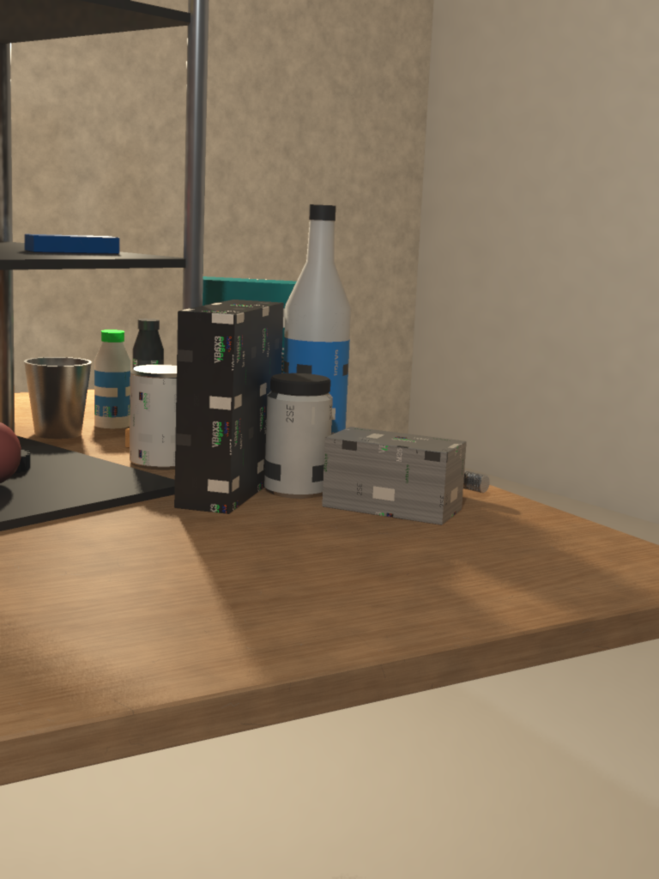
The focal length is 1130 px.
Operator: As seen in the photo, which lies farther from the camera: the cup at pixel (57,395) or the block at pixel (71,244)?
Robot: The cup.
Operator: what is distance of the box at pixel (224,401) to the camera
Answer in cm.
Robot: 108.8 cm.
Operator: What depth does the camera see pixel (520,230) at in cm?
Robot: 466.7 cm.
